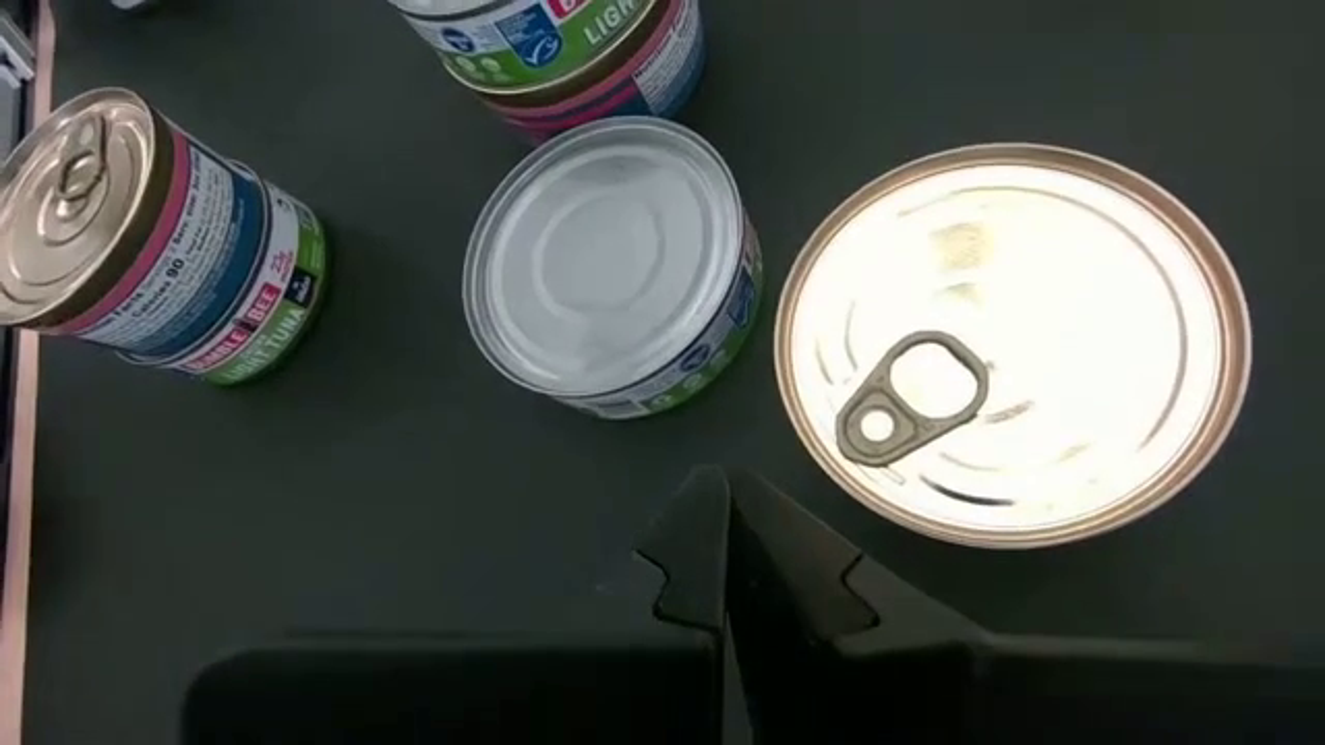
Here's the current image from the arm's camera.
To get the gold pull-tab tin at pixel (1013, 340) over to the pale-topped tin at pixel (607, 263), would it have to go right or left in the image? left
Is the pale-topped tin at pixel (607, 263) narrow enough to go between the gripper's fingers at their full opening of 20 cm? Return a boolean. true
